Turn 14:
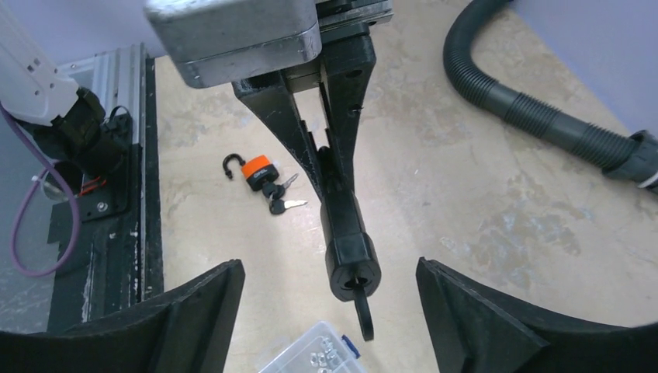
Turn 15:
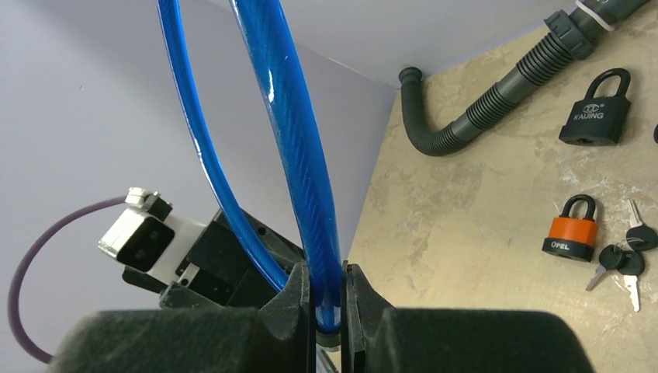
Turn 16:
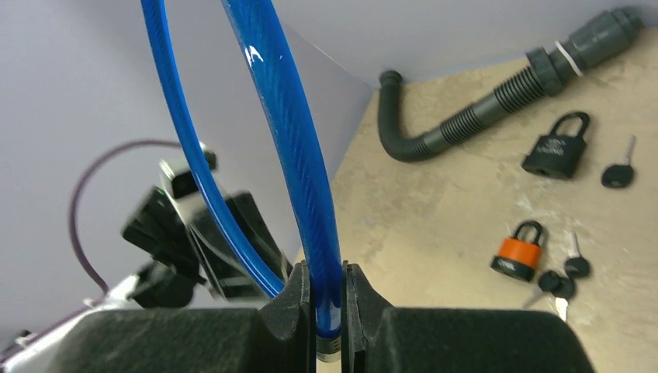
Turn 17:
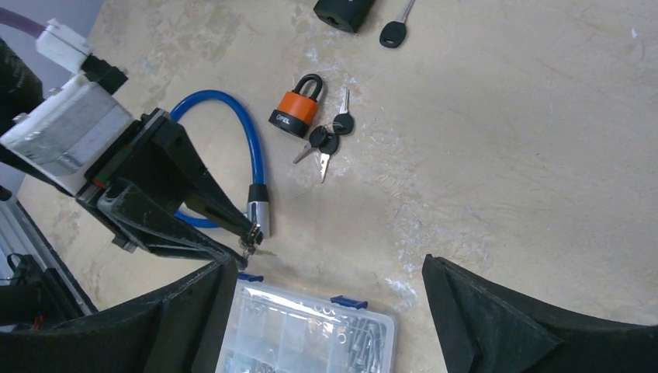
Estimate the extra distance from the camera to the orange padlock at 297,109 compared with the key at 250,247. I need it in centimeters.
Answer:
7.7
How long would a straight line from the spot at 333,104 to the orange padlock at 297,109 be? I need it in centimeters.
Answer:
4.0
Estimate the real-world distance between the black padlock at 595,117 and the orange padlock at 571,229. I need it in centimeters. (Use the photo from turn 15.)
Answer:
12.5
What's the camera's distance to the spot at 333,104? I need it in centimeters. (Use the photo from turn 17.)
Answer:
37.5
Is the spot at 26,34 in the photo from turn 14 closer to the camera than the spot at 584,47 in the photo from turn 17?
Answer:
no
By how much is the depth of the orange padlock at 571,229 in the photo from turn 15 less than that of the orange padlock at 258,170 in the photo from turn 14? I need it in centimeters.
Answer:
13.5
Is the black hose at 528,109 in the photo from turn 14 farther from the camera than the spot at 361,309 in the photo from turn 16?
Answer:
yes
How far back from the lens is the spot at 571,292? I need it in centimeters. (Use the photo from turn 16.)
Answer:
34.2
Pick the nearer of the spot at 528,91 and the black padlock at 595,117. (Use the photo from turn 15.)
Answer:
black padlock at 595,117
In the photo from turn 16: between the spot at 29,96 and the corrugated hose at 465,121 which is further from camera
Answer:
spot at 29,96
